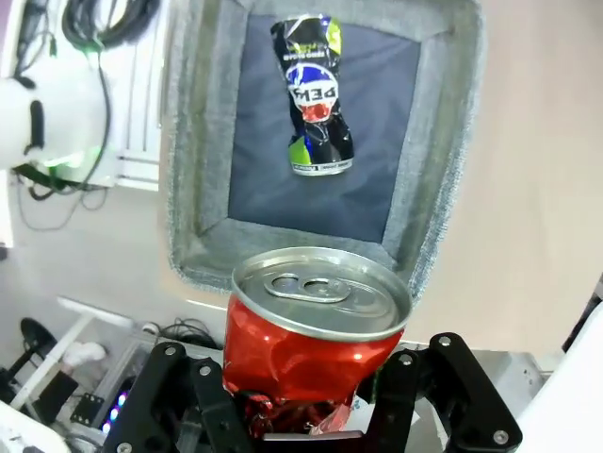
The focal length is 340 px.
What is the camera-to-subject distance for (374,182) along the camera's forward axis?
0.317m

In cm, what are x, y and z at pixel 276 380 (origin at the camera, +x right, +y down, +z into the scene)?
(-0.7, 4.2, 9.2)

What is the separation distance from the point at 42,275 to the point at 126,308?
1.707 ft

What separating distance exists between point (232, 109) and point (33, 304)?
1.904 m

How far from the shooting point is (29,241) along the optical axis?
1275mm

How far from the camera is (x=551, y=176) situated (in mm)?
309

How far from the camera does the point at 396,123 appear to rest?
0.294 metres

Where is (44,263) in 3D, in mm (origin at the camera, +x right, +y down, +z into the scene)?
(-1247, 146, 1321)

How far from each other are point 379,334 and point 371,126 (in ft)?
0.803

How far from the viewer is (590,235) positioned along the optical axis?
1.086 ft

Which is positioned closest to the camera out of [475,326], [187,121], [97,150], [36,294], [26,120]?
[187,121]

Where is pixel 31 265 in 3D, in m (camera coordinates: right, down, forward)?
(-1.366, 0.161, 1.336)

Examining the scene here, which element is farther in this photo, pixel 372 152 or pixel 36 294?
pixel 36 294

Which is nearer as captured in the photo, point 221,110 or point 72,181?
point 221,110

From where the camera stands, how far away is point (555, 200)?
0.319 m

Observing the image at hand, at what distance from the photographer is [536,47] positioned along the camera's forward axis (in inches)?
10.12

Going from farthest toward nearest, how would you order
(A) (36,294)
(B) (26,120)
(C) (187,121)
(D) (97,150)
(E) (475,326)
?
1. (A) (36,294)
2. (D) (97,150)
3. (E) (475,326)
4. (B) (26,120)
5. (C) (187,121)

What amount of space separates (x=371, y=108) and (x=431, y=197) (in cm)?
9.7

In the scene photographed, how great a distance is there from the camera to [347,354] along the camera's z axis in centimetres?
9.1

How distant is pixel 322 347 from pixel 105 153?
0.495 m

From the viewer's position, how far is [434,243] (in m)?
0.259

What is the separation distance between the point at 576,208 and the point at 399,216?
0.789 ft

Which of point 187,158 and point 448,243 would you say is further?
point 448,243
